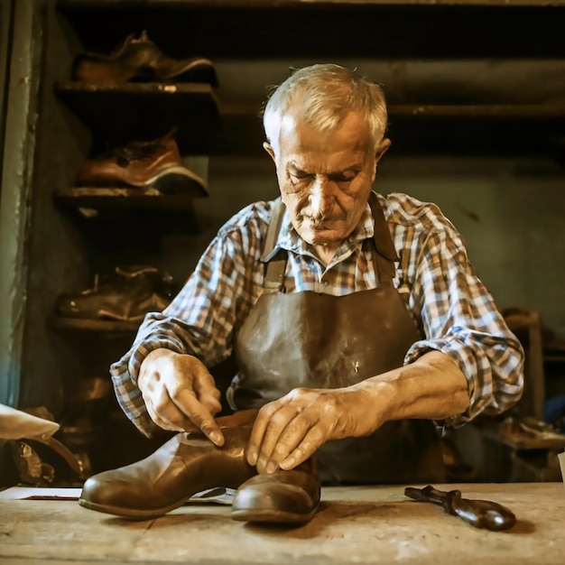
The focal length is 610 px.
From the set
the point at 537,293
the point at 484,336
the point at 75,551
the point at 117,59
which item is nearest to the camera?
the point at 75,551

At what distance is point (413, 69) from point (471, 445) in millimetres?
1205

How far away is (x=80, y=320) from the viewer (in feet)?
5.34

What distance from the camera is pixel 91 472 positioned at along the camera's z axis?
1.64m

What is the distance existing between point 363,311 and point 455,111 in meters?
0.76

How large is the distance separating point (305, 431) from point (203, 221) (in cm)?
124

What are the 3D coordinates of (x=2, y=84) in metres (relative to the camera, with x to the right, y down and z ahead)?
(-0.70, -0.50, 1.54)

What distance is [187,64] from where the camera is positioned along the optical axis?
66.2 inches

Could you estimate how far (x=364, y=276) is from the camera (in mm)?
1312

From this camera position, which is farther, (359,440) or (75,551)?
(359,440)

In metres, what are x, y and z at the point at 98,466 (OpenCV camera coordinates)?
(-0.52, 0.52, 1.74)

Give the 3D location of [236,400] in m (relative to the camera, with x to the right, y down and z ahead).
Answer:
(-0.10, 0.26, 1.36)

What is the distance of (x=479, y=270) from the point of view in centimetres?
201

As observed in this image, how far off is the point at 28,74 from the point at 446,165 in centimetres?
129

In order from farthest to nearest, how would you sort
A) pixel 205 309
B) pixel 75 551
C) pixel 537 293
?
pixel 537 293
pixel 205 309
pixel 75 551

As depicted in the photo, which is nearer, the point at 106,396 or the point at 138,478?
the point at 138,478

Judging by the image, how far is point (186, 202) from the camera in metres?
1.73

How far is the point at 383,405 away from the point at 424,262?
42 centimetres

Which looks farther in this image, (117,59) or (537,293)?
(537,293)

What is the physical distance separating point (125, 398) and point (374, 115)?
2.38 feet

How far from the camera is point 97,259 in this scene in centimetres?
199

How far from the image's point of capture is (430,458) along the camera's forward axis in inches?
51.2

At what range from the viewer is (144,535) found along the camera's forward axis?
77 centimetres
